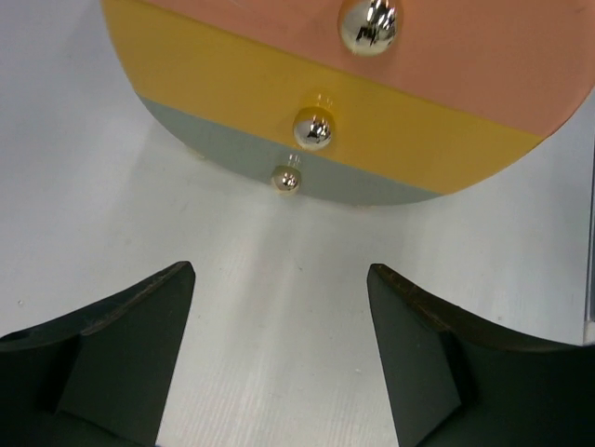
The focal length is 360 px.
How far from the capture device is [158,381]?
4.47 inches

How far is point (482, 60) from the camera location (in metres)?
0.141

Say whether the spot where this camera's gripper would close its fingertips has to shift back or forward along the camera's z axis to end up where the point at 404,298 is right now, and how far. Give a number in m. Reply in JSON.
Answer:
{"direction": "back", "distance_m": 0.047}

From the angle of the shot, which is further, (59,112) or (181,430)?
(59,112)

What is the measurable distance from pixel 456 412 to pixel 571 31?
0.136 metres

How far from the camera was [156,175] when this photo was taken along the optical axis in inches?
12.01

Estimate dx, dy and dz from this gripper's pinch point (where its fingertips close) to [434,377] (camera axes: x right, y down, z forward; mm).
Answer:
(37, 16, -69)

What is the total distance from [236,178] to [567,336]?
1.147 ft

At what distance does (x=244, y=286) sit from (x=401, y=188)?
147 mm

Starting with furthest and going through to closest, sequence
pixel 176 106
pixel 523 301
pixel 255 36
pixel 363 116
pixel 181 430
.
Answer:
pixel 523 301, pixel 181 430, pixel 176 106, pixel 363 116, pixel 255 36

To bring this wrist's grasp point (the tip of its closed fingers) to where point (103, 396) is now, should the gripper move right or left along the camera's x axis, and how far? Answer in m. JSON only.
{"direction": "left", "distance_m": 0.037}

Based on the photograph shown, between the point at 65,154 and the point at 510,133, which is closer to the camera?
the point at 510,133

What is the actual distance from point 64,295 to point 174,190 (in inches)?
4.51

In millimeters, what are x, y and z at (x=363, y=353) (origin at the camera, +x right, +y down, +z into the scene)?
(58, 104, 304)

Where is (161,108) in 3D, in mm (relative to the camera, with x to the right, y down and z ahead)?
(-82, -74, 223)

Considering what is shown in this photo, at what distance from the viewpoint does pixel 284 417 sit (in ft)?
0.919

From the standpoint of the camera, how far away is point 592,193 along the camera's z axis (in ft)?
1.304

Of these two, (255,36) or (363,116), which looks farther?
(363,116)

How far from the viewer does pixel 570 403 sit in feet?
0.151

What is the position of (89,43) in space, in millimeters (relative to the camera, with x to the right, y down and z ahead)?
(-182, -166, 321)

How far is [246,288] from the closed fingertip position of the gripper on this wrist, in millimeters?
156

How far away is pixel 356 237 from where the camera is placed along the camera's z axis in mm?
329

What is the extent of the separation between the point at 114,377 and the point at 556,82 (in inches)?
7.16

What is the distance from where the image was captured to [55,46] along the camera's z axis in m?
0.314

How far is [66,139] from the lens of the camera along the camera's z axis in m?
0.297

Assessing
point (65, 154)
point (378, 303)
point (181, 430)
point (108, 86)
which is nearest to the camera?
point (378, 303)

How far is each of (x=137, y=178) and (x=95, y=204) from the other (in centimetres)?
3.8
